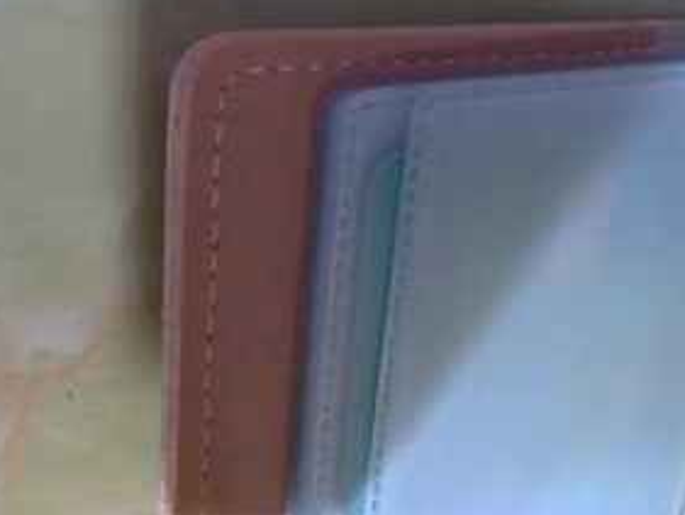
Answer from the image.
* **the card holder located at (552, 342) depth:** 0.106 m
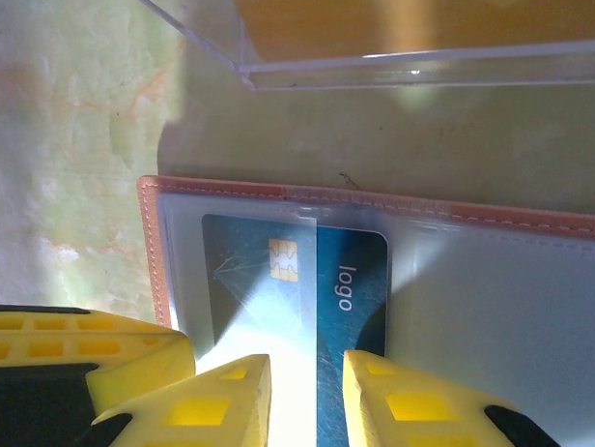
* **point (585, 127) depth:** 0.068 m
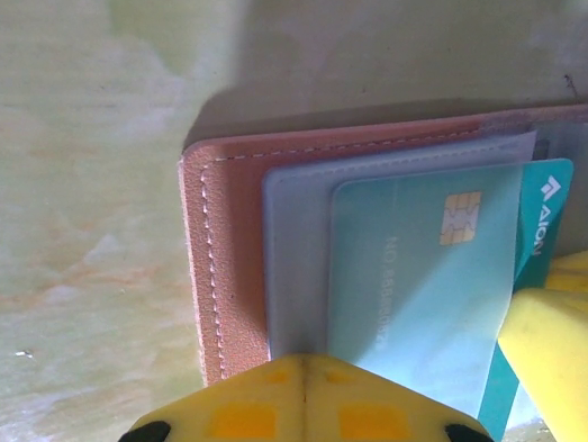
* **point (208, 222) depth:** 0.076 m
